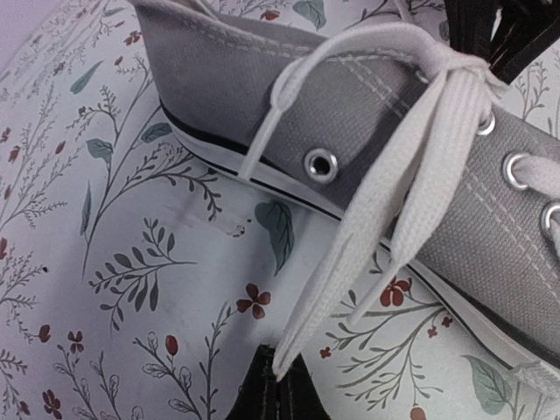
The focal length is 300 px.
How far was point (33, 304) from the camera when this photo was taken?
12.0 centimetres

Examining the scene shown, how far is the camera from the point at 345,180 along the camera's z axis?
6.5 centimetres

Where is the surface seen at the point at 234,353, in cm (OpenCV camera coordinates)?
(-1.6, 5.4, 10.0)

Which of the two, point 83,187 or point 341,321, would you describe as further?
point 83,187

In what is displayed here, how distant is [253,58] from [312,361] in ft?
0.318

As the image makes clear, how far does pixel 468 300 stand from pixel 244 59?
85 millimetres

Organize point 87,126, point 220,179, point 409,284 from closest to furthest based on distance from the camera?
point 409,284 → point 220,179 → point 87,126

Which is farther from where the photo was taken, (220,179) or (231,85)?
(220,179)

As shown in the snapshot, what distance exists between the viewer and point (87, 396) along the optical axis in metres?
0.101

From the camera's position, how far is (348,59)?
0.062 meters

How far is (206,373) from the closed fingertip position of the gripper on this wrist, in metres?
0.030

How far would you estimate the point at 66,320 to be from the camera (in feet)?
0.375

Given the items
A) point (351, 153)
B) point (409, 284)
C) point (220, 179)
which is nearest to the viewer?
point (351, 153)

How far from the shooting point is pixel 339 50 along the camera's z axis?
59mm

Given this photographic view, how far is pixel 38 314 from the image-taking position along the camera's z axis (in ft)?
0.387

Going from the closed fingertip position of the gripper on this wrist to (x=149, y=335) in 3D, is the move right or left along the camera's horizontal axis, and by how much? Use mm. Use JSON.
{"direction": "left", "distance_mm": 53}

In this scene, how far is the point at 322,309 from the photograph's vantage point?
0.064 meters

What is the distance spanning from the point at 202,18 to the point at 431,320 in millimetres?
121

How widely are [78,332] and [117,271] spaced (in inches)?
1.55

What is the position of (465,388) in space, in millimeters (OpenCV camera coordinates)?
(69, 67, 80)

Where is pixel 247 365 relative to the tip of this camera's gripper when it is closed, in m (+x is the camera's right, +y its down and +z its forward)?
(-0.011, 0.006, 0.004)

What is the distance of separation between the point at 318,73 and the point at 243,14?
0.437 ft

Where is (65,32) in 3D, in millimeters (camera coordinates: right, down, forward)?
(-211, -172, 210)

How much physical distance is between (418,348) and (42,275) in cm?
18.2

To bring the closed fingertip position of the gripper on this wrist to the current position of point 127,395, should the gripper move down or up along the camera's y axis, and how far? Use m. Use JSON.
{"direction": "down", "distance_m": 0.030}

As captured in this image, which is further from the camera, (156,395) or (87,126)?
(87,126)

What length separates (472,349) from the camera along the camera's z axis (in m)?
0.085
